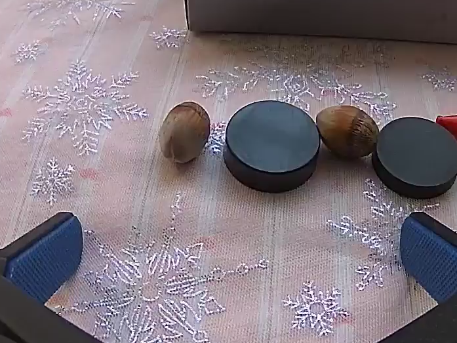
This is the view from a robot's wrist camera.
### Left or right: which direction should I push the shallow grey cardboard box at pixel (325, 6) to close its gap with the photo's centre line?
left

### Which side should I shove the brown nut at pixel (347, 130) from, left or right, so it slides out of the frame across the more distant side edge?
right

